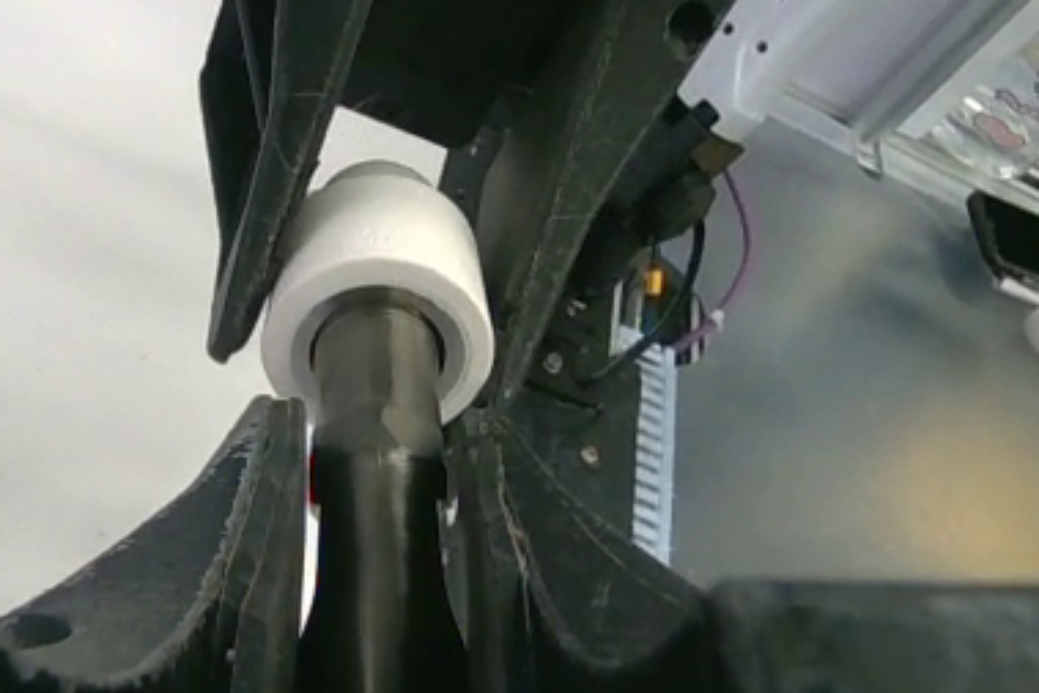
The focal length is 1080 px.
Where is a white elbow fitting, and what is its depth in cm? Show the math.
Position in the image: (376, 231)
Opposite edges: (280, 275), (484, 300)
Size in the image = √((484 - 280)² + (300 - 275)²) = 206 px
Real size ≈ 3.2 cm
Depth = focal length × real size / size in the image = 1080 × 3.2 / 206 = 16.8 cm
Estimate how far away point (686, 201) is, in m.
0.530
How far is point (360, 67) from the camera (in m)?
0.226
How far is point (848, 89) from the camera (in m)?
0.865
